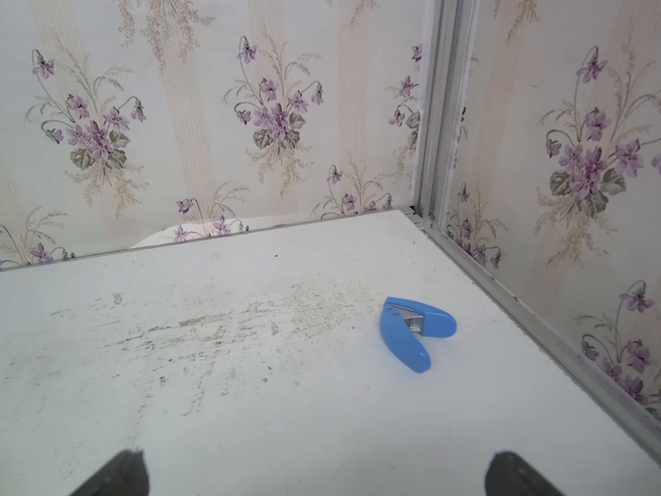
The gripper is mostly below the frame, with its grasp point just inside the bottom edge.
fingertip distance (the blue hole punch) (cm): 22.3
